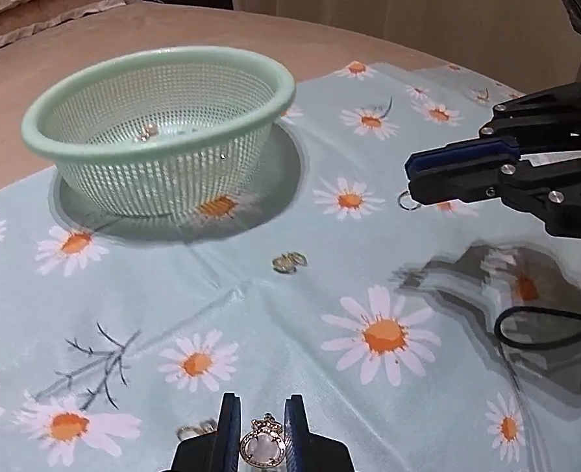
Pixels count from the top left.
Along the viewing direction, how far away is the surface at (482, 183)? Give it in meters. Number only. 0.170
Estimate the distance between the camera and the surface at (440, 280). Give it in meters. Number only. 0.249
What's the distance from my viewpoint to the surface at (273, 383)? Give it in meters. Number only. 0.186
What's the z-distance of the surface at (2, 385) from the camera? Give it in meters. Number only. 0.166
